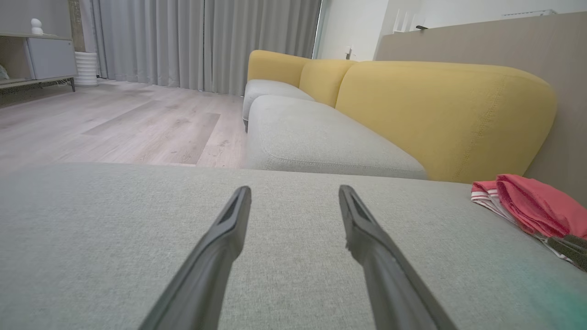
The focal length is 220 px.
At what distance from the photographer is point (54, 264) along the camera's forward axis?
6.97 inches

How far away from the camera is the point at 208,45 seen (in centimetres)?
307.6

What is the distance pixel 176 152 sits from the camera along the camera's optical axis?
4.194ft

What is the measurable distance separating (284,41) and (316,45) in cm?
47.5

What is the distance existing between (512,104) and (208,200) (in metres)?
0.804

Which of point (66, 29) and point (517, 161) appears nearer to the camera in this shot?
point (517, 161)

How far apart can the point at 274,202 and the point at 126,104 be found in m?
2.390

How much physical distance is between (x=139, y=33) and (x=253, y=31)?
1503mm

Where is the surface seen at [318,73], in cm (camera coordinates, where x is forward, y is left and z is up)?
(199.1, -23.0, 90.7)

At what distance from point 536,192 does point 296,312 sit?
1.447ft

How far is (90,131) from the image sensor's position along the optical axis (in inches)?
52.87

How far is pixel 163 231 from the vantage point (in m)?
0.228

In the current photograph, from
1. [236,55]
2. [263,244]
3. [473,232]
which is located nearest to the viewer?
[263,244]

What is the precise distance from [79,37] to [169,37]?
3.294 feet

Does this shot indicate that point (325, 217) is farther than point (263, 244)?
Yes

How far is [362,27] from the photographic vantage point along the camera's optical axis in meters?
1.927

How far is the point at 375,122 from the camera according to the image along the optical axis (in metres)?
1.093

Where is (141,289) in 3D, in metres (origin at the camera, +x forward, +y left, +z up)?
(0.171, 0.119, -0.091)

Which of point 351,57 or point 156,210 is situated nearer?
point 156,210

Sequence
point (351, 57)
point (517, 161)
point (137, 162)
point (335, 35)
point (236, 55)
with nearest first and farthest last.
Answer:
point (517, 161)
point (137, 162)
point (351, 57)
point (335, 35)
point (236, 55)

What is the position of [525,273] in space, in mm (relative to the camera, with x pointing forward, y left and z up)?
(252, -279, -119)

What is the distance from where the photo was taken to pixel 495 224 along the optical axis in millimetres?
347

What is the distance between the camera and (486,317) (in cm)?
19.4
